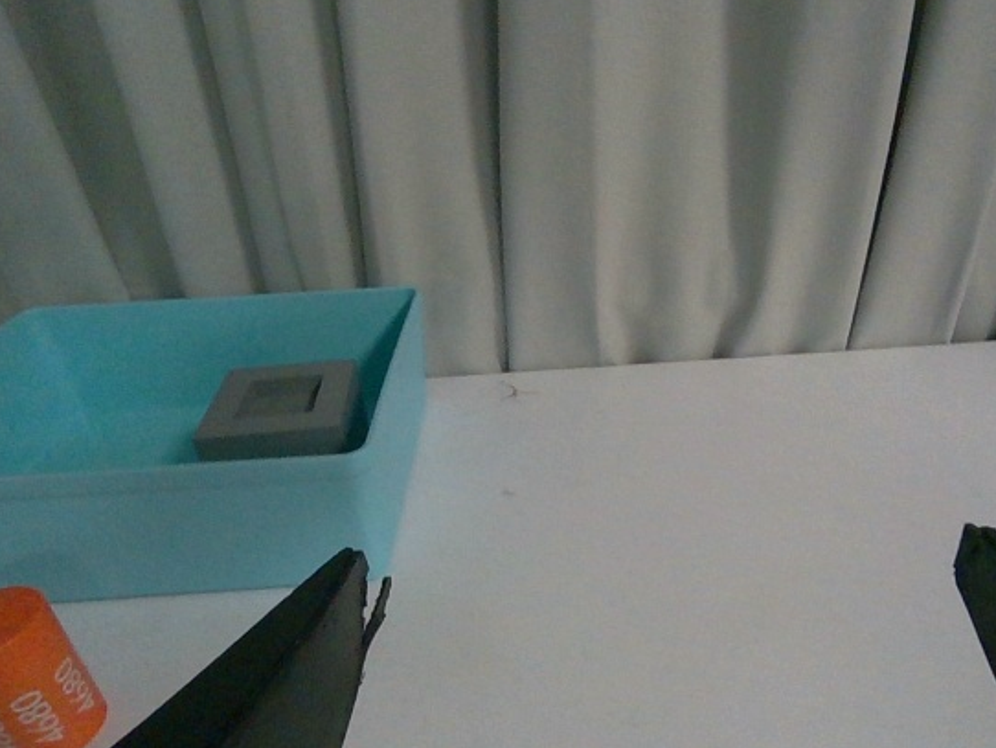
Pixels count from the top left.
Query: Need the left-right offset of the orange cylinder at (45, 702) wrt the fingertips. Give it in millimetres.
Result: left 257 millimetres
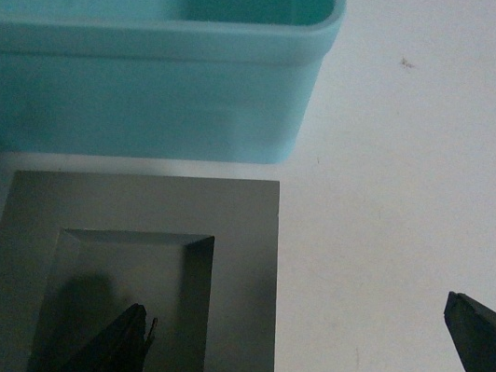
Query: Need the left-right offset of the blue box at (181, 77) wrt the fingertips. Give it in millimetres.
Result: left 34 millimetres
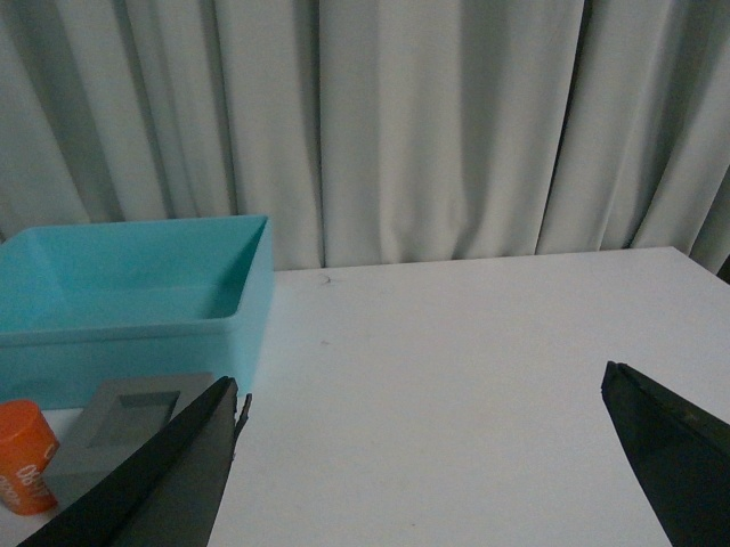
Query: Need the left-right offset of the orange cylinder at (29, 443) wrt the fingertips. Give it in millimetres.
Result: left 255 millimetres
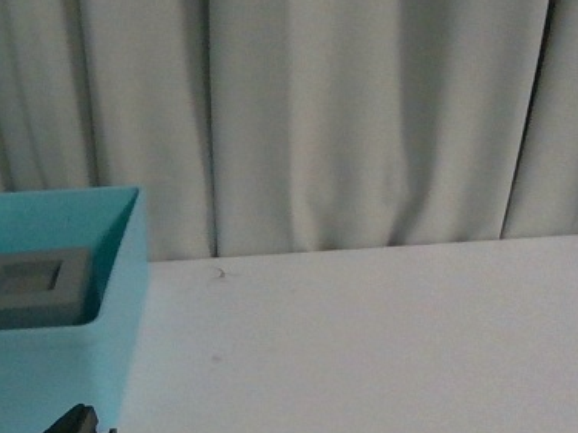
Query: Need the left-right offset of the square-recess cube at (17, 288) wrt the fingertips. Give it in millimetres.
Result: left 208 millimetres
